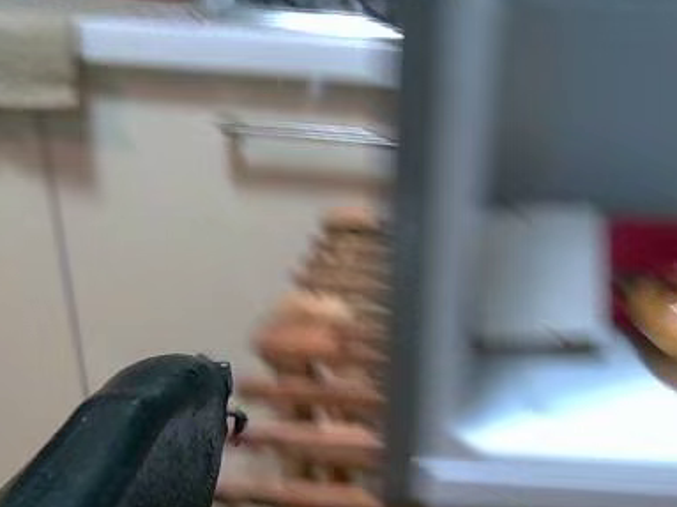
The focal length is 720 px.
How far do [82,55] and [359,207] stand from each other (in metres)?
0.290

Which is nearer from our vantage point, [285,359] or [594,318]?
[594,318]

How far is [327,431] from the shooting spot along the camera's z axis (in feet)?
1.343

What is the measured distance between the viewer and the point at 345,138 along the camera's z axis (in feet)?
2.330

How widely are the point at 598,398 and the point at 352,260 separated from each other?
0.333 meters

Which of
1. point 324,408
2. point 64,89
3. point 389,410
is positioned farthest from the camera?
point 64,89

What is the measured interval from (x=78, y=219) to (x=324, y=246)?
0.285 metres

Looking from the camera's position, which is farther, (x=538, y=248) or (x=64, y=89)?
(x=64, y=89)

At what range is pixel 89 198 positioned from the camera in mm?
783

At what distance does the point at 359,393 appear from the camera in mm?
441

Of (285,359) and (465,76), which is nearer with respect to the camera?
(465,76)

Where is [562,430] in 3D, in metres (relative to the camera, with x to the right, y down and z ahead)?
(0.104, 0.082, 0.321)

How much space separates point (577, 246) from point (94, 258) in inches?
23.33

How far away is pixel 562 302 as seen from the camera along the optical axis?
0.365 meters

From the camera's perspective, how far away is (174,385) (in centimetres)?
8.3

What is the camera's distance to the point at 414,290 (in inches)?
11.26

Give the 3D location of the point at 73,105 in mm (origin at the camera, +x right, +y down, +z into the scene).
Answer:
(-245, -136, 715)

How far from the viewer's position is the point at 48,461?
0.069 m

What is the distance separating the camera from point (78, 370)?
87.1 centimetres

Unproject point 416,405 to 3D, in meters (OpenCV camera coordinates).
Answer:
(0.034, 0.066, 0.307)

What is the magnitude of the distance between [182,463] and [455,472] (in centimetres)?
25.0

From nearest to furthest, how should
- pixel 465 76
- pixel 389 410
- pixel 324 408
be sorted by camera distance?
pixel 465 76
pixel 389 410
pixel 324 408

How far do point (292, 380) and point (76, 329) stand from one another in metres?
0.472
